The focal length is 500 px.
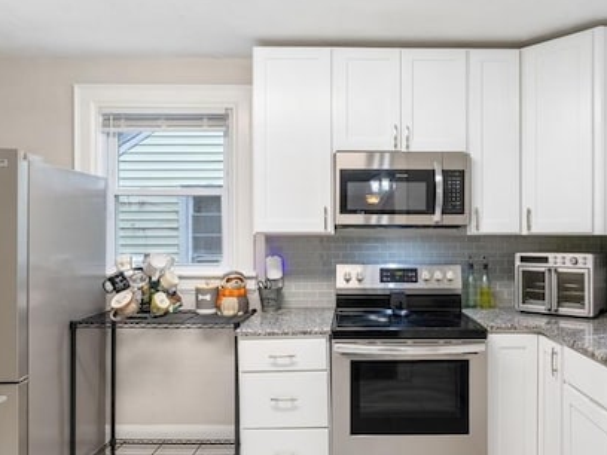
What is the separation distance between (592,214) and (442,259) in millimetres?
874

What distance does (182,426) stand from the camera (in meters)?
3.12

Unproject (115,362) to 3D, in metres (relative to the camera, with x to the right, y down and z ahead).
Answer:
(-1.12, 0.81, 3.14)

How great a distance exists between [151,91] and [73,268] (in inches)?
45.4

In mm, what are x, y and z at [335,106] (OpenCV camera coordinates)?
(178, -646, 2696)

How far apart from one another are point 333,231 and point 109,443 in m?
1.87

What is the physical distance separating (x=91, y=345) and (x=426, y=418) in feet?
6.25

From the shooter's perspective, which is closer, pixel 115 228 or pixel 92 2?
pixel 92 2

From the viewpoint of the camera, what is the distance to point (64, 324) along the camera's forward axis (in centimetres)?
266

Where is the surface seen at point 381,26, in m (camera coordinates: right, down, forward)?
(0.40, -1.02, 2.55)

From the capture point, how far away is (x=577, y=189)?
7.87 ft

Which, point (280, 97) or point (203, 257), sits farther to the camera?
point (203, 257)

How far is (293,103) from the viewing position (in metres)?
2.71

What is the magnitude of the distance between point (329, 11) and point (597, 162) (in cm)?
149

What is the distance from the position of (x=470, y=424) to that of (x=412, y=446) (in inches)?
11.1

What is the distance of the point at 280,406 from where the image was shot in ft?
7.82

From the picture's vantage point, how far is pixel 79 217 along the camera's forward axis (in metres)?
2.83

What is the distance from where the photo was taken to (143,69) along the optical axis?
3.20 m

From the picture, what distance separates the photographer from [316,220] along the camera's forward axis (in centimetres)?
271

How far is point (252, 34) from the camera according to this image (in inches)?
108

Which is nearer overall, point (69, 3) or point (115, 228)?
point (69, 3)
